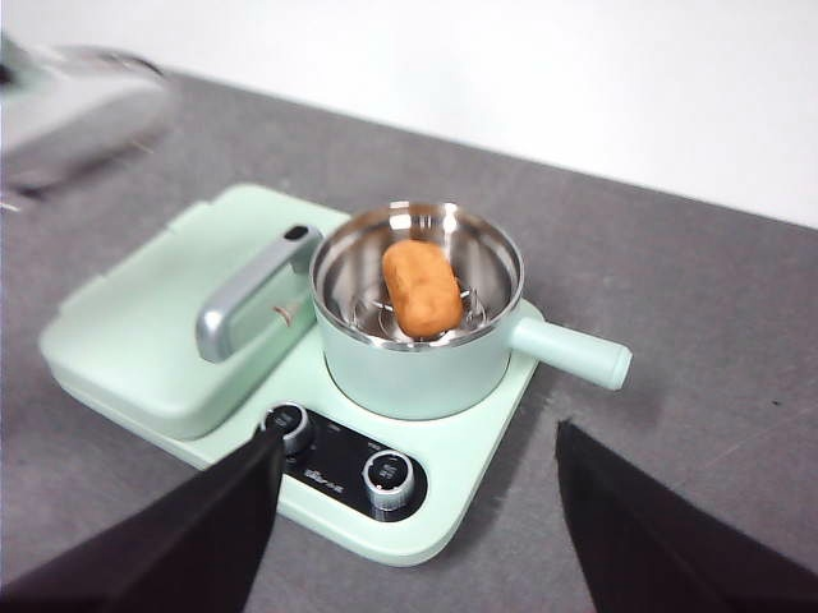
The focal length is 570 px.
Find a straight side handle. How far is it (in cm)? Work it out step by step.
Location: (575, 351)
Opposite edges: (511, 332), (628, 371)
Size in pixels = sqrt((628 - 511)^2 + (371 - 332)^2) = 123 px
Physical size: about 8.0 cm
Depth = focal length * physical size / size in pixels = 570 * 8.0 / 123 = 37.1 cm
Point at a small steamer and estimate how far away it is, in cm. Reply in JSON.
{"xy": [371, 314], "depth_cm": 45.2}
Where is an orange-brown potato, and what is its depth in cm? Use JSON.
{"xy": [422, 287], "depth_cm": 40.6}
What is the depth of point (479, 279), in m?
0.453
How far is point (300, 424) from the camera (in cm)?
39.9
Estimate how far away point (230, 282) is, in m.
0.424
